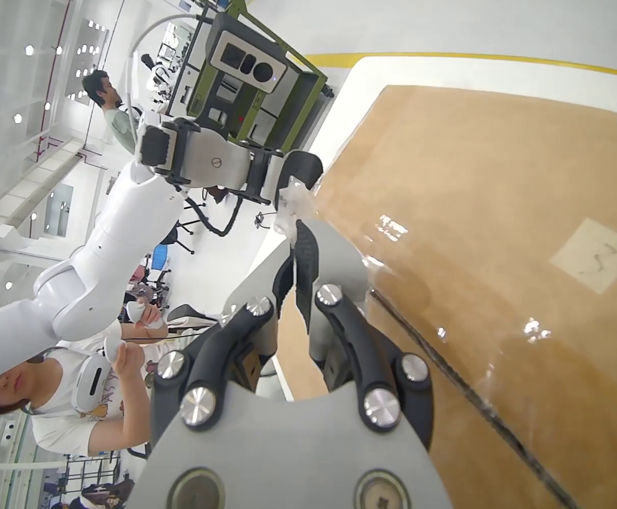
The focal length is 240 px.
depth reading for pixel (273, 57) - 0.195 m.
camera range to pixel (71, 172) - 4.461 m.
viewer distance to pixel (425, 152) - 0.132 m.
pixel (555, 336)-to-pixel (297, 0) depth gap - 2.316 m.
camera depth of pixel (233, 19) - 0.173 m.
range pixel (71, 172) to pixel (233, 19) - 6.626 m.
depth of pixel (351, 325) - 0.076 m.
